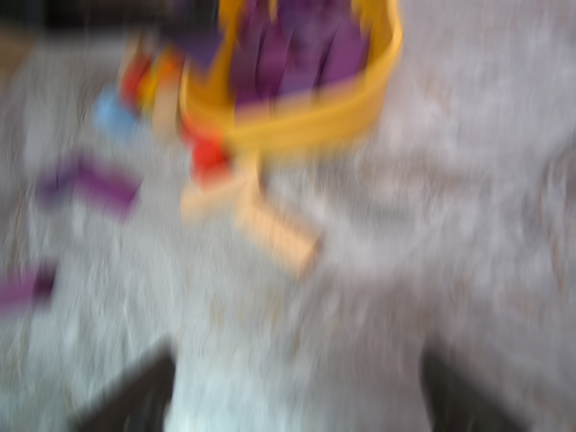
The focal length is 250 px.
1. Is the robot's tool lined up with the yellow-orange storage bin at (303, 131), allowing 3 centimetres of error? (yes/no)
no
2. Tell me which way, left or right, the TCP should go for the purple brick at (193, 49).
left
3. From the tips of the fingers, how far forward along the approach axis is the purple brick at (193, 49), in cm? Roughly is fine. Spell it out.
ten centimetres
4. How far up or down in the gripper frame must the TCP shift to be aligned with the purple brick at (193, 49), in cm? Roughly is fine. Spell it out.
up: ten centimetres
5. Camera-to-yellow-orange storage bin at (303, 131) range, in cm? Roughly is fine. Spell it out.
eighteen centimetres
